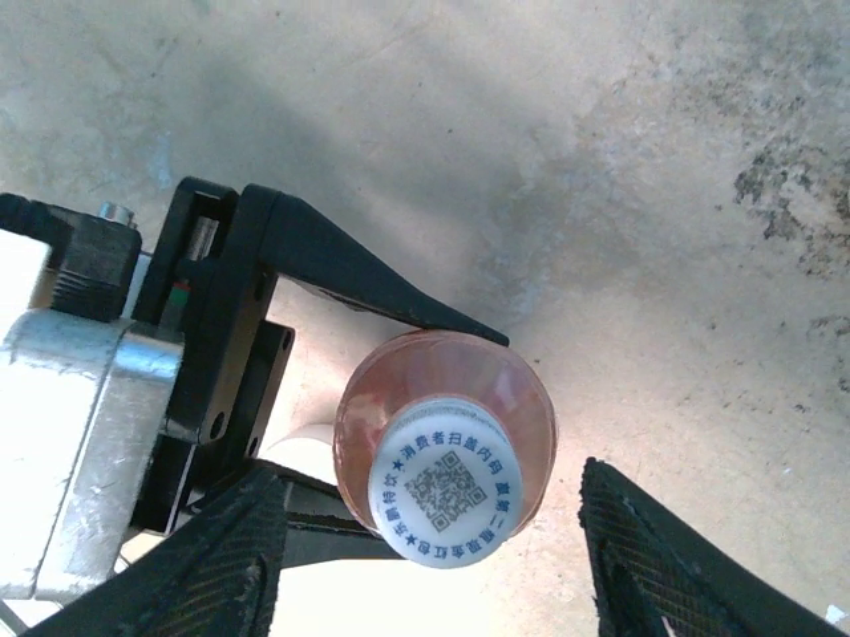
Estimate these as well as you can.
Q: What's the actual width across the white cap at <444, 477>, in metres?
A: Roughly 0.028 m.
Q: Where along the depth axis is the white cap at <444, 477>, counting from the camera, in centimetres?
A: Roughly 9.7 cm.
